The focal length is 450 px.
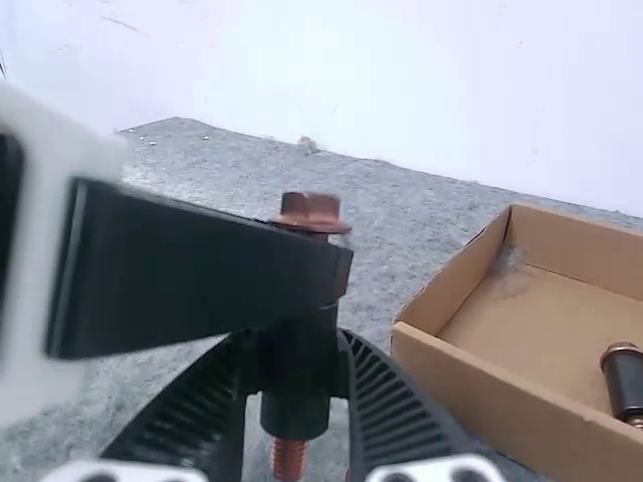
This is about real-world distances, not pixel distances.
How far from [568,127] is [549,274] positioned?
16.8 cm

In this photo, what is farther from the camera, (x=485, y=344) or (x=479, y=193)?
(x=479, y=193)

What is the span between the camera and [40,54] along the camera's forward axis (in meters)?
0.845

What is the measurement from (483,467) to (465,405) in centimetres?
12.0

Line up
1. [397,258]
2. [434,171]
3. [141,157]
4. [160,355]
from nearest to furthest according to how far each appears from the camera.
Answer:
[160,355] → [397,258] → [434,171] → [141,157]

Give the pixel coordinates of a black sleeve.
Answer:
(296,377)

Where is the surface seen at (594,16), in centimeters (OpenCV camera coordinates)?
(20.3, -17.5, 35.1)

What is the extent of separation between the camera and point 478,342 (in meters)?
0.241

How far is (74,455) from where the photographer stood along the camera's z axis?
0.184m

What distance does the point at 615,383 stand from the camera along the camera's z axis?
0.202 metres

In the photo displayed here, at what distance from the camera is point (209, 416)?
0.087 metres

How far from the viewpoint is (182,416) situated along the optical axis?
8.5 cm

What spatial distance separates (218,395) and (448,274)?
0.169 meters

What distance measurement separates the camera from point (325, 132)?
0.539 meters

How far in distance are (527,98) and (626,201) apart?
12.1cm

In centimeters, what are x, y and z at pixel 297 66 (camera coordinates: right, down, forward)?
(-4.0, -20.2, 52.4)

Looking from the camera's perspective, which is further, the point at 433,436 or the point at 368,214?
the point at 368,214

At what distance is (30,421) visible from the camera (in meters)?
0.198
